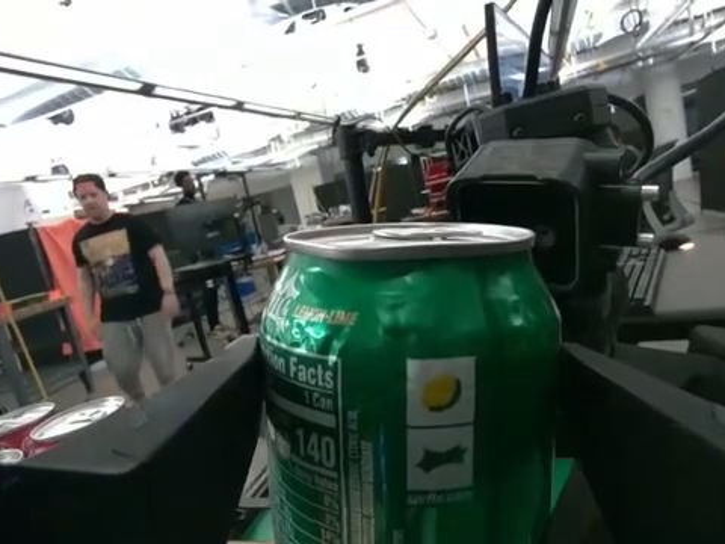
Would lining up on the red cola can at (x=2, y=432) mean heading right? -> nope
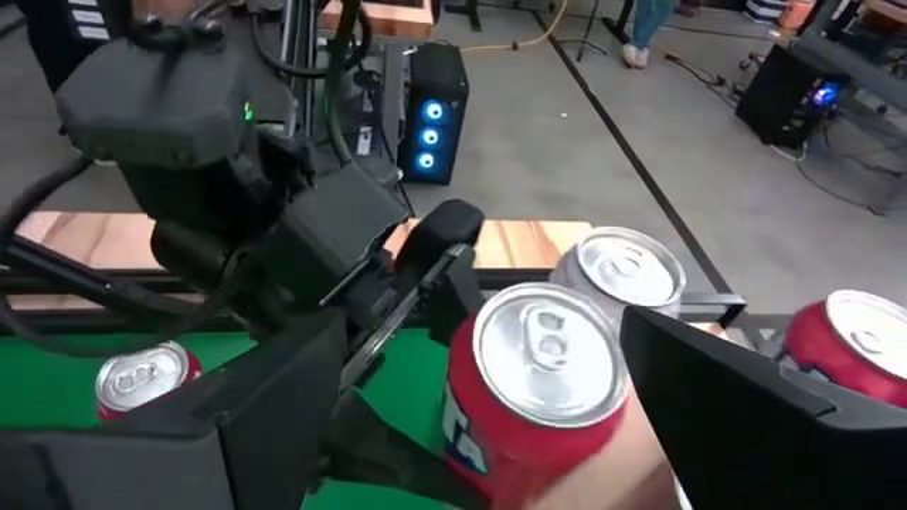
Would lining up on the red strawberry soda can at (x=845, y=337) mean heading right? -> yep
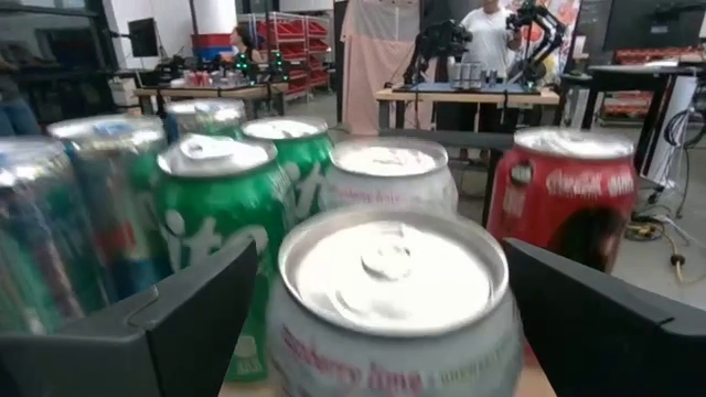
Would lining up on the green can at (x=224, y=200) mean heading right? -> nope
